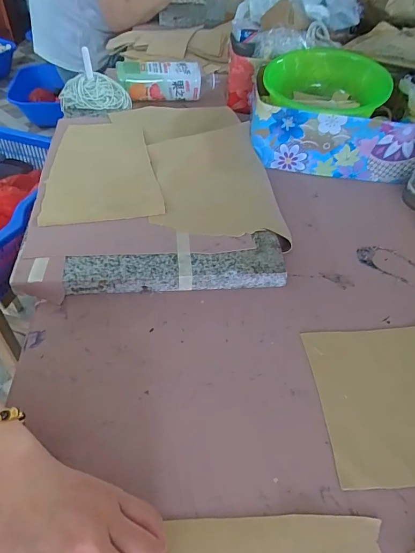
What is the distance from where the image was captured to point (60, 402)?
0.33 meters

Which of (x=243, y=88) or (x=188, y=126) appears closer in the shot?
(x=188, y=126)

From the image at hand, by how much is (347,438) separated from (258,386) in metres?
0.09

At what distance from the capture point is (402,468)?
30.9cm

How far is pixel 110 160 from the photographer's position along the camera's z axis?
53.8 cm

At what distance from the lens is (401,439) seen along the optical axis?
12.84 inches

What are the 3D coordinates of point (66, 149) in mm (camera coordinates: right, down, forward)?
(-210, -190, 548)

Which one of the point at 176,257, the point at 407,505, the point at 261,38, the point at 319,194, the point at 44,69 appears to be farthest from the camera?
the point at 44,69

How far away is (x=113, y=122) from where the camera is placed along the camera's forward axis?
615 mm

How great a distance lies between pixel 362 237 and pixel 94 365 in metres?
0.38

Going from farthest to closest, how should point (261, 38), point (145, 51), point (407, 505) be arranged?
point (145, 51) > point (261, 38) > point (407, 505)

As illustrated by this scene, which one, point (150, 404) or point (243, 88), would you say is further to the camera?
point (243, 88)

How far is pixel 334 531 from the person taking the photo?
27.4cm

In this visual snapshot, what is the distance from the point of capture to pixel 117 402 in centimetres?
33.2

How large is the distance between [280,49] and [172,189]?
0.37m

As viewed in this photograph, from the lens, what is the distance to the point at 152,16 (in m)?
1.07

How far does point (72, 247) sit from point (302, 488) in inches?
13.03

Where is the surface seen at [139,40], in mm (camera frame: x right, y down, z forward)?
(-173, -598, 931)

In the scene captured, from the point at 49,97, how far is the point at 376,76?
1901 millimetres

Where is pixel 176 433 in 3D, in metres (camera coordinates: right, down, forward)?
(-0.027, 0.137, 0.319)

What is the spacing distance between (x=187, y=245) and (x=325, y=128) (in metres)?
0.29

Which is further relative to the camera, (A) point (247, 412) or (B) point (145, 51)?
(B) point (145, 51)

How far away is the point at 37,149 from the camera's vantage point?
2.638ft
